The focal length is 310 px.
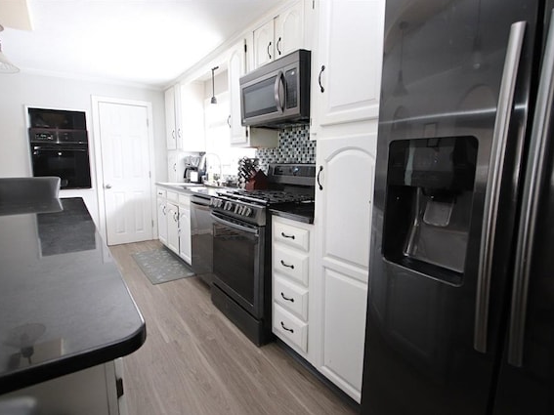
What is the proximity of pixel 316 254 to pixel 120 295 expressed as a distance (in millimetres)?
1145

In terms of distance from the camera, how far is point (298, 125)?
2.57 m

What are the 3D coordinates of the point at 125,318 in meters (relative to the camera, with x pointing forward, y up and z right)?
(0.54, -0.19, -0.26)

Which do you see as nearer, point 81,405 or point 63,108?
point 81,405

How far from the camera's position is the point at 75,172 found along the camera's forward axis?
4.18 metres

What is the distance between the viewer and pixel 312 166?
2394 mm

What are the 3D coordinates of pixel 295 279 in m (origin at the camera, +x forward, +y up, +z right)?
(1.82, -0.43, 0.11)

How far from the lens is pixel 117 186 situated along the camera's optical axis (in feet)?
14.8

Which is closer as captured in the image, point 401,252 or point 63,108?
point 401,252

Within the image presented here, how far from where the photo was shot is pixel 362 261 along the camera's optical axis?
4.48 ft

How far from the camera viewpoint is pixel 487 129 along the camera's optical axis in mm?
772

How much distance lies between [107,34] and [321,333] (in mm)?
2982

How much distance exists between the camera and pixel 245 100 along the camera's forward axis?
2561 millimetres

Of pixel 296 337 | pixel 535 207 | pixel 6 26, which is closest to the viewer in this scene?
pixel 535 207

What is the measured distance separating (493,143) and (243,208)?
1.55 metres

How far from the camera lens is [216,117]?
408 centimetres

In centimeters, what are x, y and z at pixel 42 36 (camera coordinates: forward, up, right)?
(280, 154, -211)

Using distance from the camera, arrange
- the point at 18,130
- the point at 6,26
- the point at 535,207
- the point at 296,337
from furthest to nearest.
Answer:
the point at 18,130 > the point at 6,26 > the point at 296,337 > the point at 535,207

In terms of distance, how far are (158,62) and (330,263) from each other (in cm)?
315

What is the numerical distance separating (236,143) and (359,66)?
174cm

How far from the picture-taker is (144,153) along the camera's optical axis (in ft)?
15.3

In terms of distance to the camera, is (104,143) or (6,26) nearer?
(6,26)

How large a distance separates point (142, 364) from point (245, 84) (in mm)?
2130
